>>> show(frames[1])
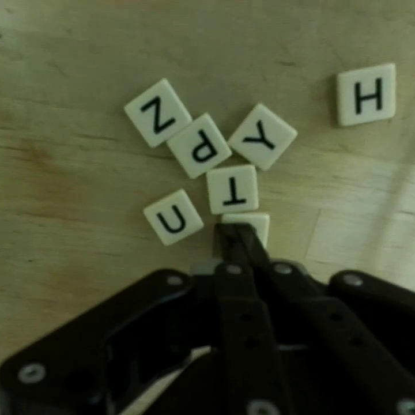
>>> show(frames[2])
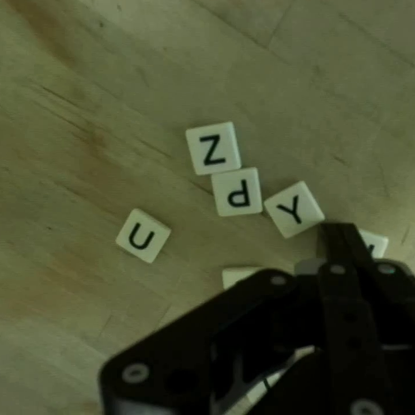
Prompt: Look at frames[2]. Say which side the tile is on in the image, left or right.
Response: left

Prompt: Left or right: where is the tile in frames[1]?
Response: right

